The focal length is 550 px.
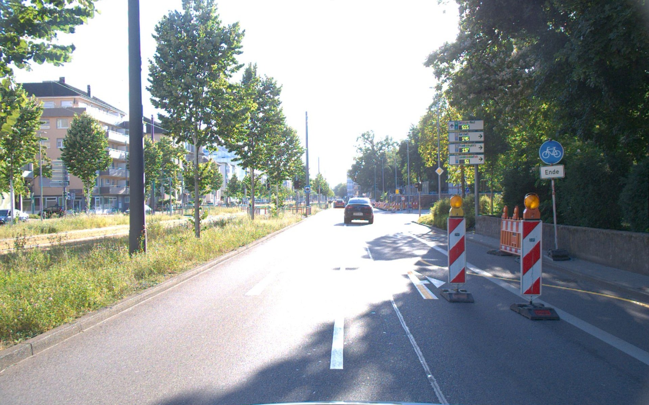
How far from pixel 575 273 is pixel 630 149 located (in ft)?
19.9

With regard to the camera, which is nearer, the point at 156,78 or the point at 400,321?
the point at 400,321

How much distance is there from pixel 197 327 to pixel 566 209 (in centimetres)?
1475

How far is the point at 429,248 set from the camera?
18.0 m

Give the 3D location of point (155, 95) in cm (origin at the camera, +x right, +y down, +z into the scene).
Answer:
(-535, -307, 1680)

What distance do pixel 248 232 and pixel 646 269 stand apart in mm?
13950

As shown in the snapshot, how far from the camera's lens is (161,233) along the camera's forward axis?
1958cm

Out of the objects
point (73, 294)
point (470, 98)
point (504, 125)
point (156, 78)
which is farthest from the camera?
point (504, 125)

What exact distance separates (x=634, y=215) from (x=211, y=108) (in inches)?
500

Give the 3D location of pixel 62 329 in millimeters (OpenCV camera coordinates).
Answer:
(-2973, 1376, 6060)

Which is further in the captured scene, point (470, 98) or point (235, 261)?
point (470, 98)

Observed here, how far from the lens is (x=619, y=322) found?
7.14 metres

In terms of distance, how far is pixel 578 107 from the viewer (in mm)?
16122

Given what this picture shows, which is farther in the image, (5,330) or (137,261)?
(137,261)

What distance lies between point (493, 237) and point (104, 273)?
1652cm

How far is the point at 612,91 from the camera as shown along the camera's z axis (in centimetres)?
1348

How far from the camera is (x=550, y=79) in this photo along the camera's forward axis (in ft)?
47.6

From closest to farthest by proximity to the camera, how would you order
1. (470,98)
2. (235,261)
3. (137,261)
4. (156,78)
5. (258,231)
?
(137,261) → (235,261) → (156,78) → (258,231) → (470,98)

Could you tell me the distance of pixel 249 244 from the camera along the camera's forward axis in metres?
17.5

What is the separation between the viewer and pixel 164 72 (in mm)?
16104

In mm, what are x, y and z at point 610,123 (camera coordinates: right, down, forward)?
(8782, -2266, 17097)

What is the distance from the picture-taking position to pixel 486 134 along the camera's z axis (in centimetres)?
2990

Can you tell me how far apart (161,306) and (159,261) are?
2954 mm
